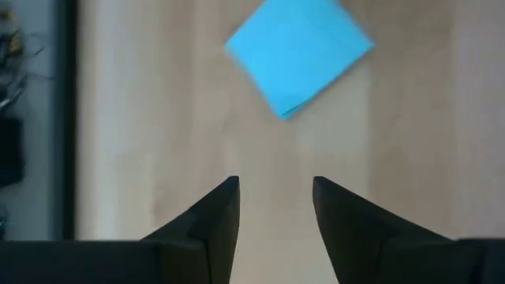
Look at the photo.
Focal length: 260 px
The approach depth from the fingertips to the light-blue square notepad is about 9.4cm.
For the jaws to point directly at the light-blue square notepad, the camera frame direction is up.
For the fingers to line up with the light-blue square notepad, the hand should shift 2.2cm right.
